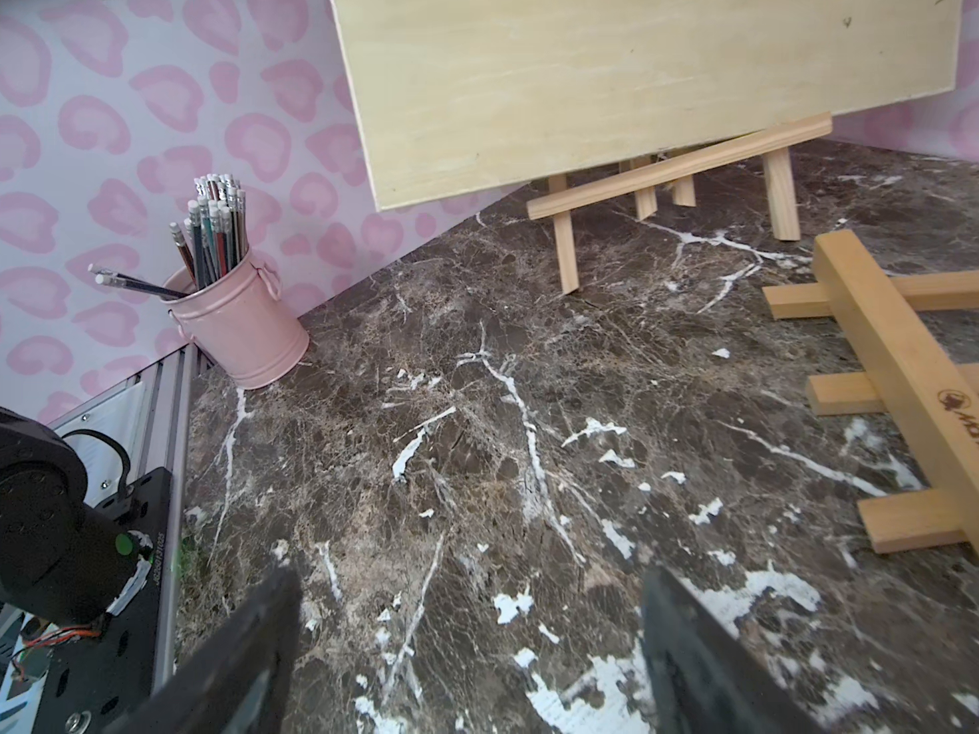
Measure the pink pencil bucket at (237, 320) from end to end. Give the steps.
Real size ~ 11.1 cm
Edge pixels: (216, 282), (272, 382)
Apparent size = sqrt((272 - 216)**2 + (382 - 282)**2) = 115 px
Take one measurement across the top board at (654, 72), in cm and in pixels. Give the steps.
Real size ~ 42.5 cm
Edge pixels: (348, 72), (954, 72)
Apparent size = 954 - 348 = 606 px
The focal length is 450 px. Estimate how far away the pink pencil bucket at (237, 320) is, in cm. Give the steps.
Depth = focal length * real size / apparent size = 450 * 11.1 / 115 = 43.4 cm
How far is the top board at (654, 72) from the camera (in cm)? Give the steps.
Depth = focal length * real size / apparent size = 450 * 42.5 / 606 = 31.6 cm
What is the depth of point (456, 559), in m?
0.273
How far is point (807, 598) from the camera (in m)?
0.207
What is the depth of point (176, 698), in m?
0.062
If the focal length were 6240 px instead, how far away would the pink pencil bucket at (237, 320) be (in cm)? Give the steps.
Depth = focal length * real size / apparent size = 6240 * 11.1 / 115 = 602.3 cm
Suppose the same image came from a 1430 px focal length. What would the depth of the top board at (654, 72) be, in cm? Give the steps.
Depth = focal length * real size / apparent size = 1430 * 42.5 / 606 = 100.3 cm
